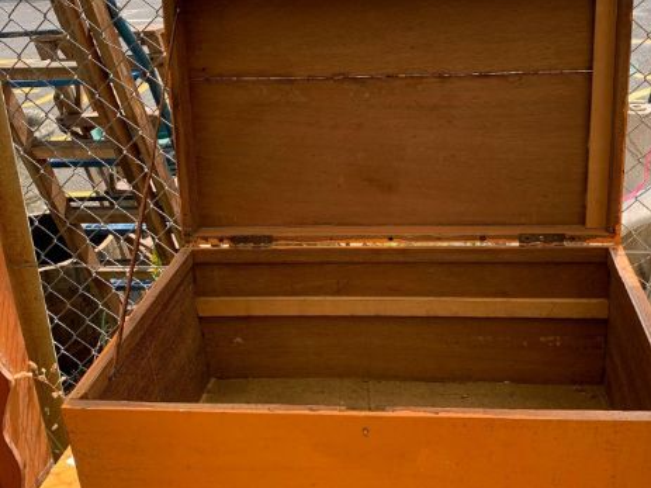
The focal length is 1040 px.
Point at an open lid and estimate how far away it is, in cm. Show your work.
Location: (402, 100)
Endpoints: (175, 108), (626, 96)
Size in pixels = √((626 - 175)² + (108 - 96)²) = 451 px
Actual size ≈ 76.1 cm
Distance from the camera = focal length × actual size / size in pixels = 1040 × 76.1 / 451 = 175.5 cm
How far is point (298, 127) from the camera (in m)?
1.793
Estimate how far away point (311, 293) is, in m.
1.900
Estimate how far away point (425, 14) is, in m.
1.727
